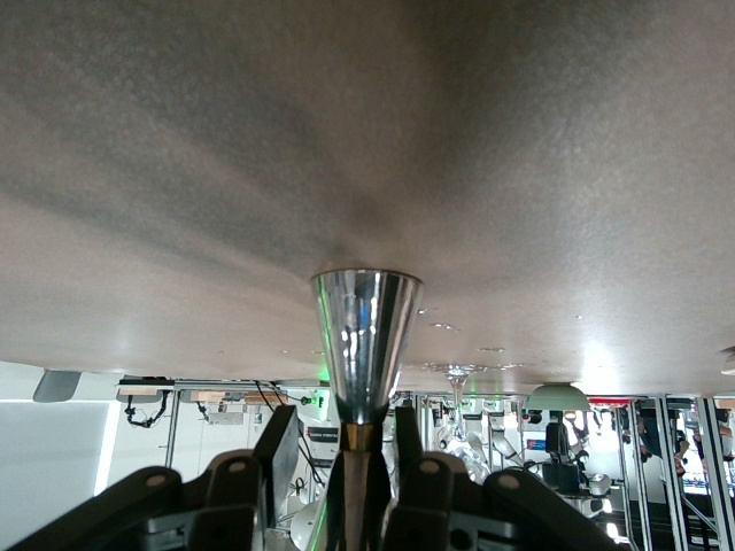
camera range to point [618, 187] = 8.6cm
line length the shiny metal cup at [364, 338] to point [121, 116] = 9.4cm
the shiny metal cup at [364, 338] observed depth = 14.2cm
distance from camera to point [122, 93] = 6.2cm
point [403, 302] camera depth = 14.8cm
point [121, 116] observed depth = 6.6cm
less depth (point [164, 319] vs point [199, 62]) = point [199, 62]
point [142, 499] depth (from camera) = 10.2cm
